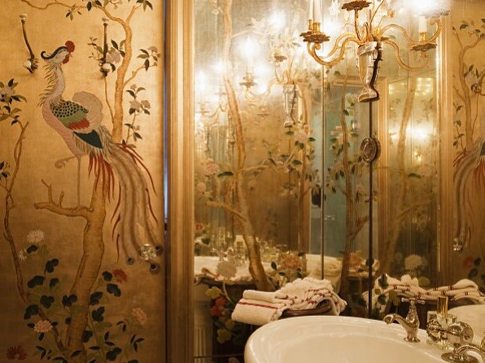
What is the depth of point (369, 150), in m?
1.768
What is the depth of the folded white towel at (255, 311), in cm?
167.1
